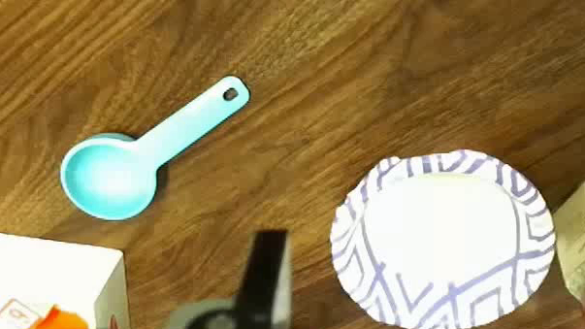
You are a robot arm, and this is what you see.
How far off is the box at x=41, y=257 from whoever took this picture? Tell me briefly.
Answer:
22.4 inches, roughly.
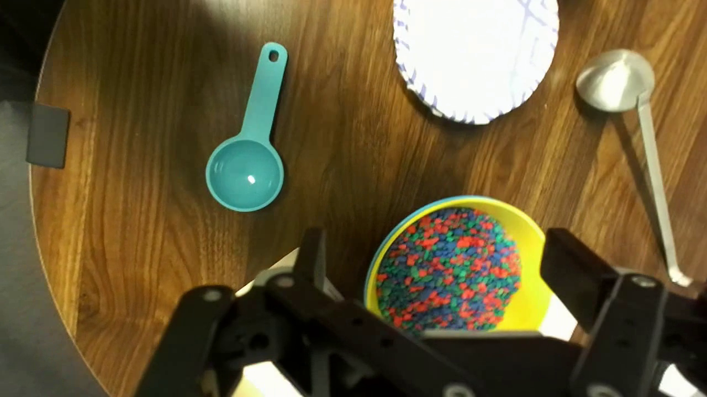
How far off is point x=130, y=263 from whoever took this picture? Tell me briefly.
Answer:
14.6 inches, roughly.
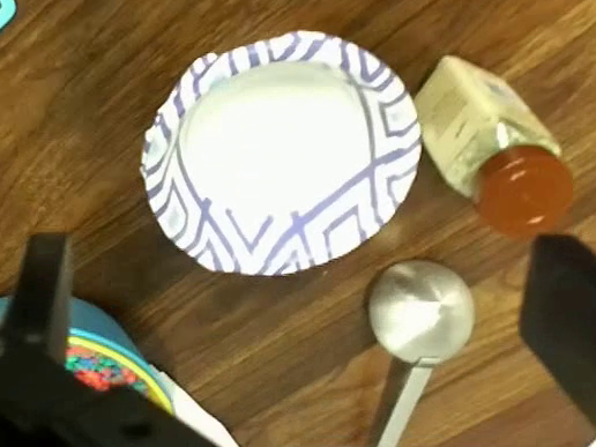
How far off is the bowl at x=281, y=151 from whoever took this picture? Tell me briefly.
Answer:
19.3 inches, roughly.
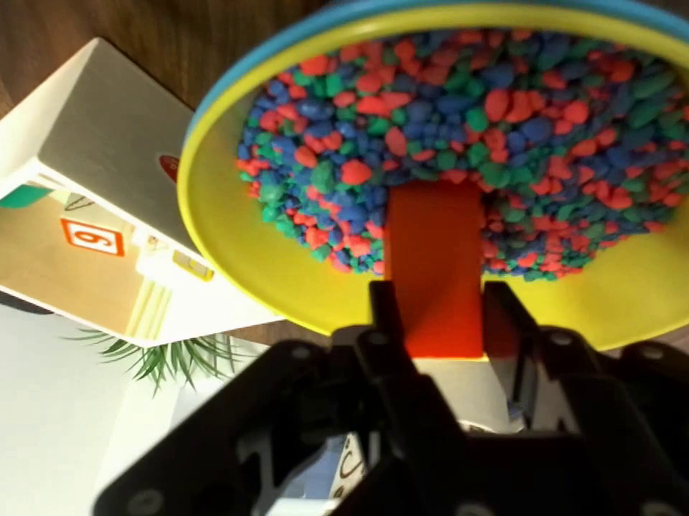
How far off is the red block at x=434, y=243 from whoever took this picture? Tell me briefly.
Answer:
6.7 inches, roughly.
